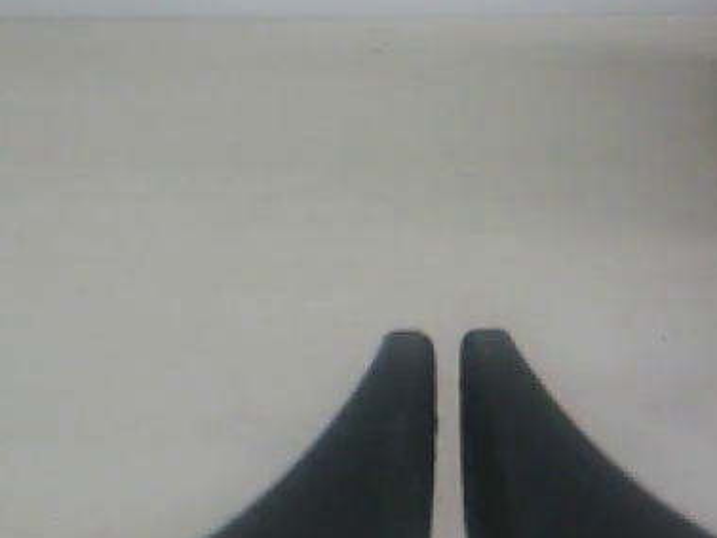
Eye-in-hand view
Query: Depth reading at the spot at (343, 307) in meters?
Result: About 0.405 meters
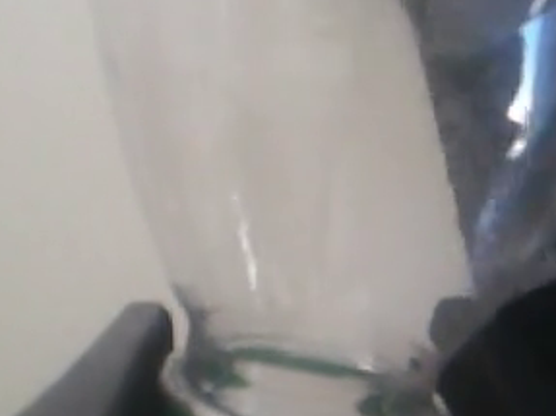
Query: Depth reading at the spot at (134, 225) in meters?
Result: About 0.403 meters
